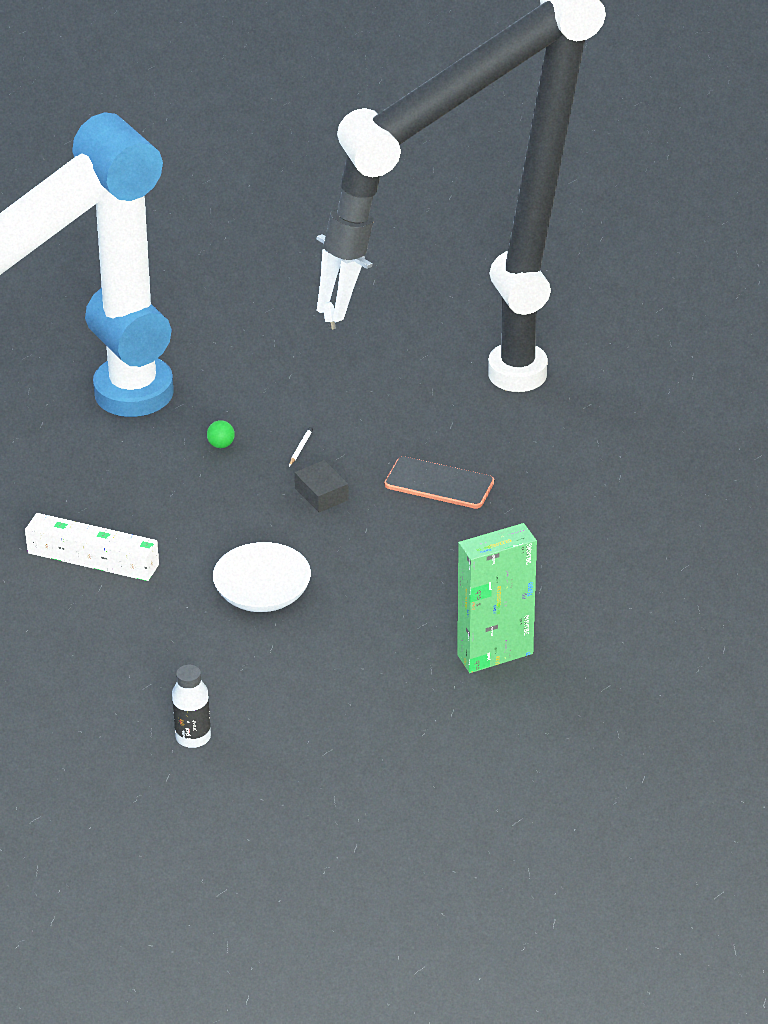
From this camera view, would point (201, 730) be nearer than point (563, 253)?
Yes

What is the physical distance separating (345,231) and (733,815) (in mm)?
980

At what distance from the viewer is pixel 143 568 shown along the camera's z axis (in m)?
3.73

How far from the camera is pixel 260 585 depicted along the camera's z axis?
3.73 meters

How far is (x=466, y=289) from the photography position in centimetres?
425.9

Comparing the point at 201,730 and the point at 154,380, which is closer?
the point at 201,730

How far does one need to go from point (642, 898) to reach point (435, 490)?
0.79 m

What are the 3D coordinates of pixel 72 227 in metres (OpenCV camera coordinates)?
(-0.496, -0.453, 4.401)

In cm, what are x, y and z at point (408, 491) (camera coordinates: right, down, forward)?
(3.4, -2.9, 387.9)

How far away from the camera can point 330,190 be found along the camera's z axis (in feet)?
14.68

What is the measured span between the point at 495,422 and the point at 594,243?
484mm

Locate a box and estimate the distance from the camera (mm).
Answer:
[92,546], 3741 mm

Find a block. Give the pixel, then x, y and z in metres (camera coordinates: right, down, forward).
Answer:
[321, 486], at (-0.087, -0.036, 3.851)

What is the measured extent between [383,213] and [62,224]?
2.479 feet

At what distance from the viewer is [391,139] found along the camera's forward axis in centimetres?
371.9

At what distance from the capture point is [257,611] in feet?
12.04

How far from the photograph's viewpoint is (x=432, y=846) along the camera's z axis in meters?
3.37

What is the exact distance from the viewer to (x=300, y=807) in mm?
3419

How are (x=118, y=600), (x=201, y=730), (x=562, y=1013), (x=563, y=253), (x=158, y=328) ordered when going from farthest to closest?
1. (x=563, y=253)
2. (x=158, y=328)
3. (x=118, y=600)
4. (x=201, y=730)
5. (x=562, y=1013)
